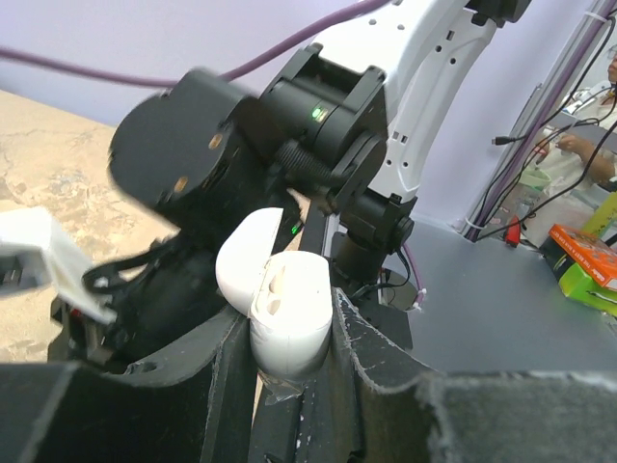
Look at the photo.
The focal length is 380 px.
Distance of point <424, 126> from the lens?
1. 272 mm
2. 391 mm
2. 391 mm
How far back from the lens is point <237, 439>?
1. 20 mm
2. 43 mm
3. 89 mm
3. 89 mm
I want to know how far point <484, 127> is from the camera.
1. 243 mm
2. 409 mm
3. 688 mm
3. 688 mm
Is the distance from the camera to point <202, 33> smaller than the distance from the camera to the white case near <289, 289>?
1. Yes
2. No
2. No
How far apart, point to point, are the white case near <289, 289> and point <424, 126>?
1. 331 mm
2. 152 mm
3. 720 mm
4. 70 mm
1. 331 mm
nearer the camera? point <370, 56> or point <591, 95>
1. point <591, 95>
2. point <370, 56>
2. point <370, 56>
